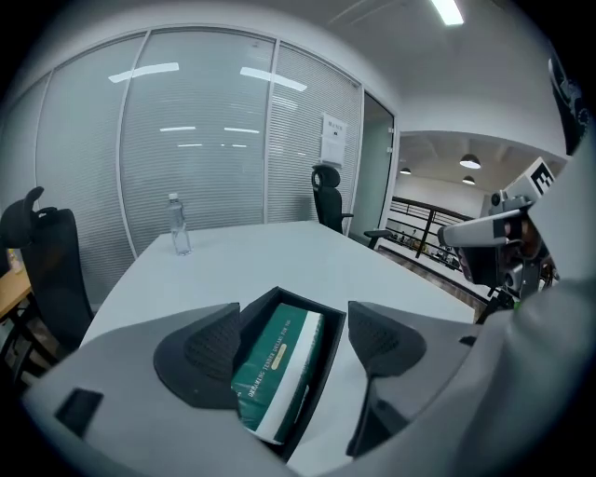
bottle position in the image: x=179, y=228
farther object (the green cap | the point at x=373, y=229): Not in this picture.
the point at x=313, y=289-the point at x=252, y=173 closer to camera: The point at x=313, y=289.
